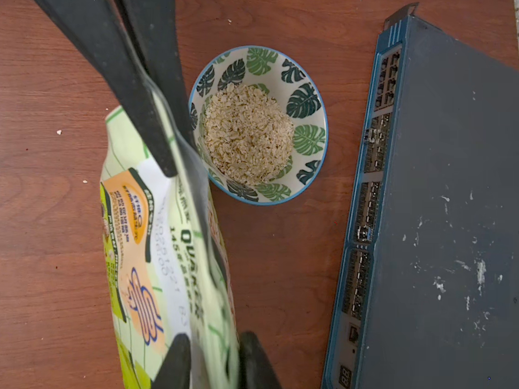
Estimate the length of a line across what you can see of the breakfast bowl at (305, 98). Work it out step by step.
Actual size: about 12.5 cm
Edge pixels: (243, 46), (277, 203)
Size in the image = sqrt((277 - 243)^2 + (203 - 46)^2) = 161 px
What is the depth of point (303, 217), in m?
0.318
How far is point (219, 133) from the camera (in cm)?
28.0
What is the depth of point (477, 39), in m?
0.416
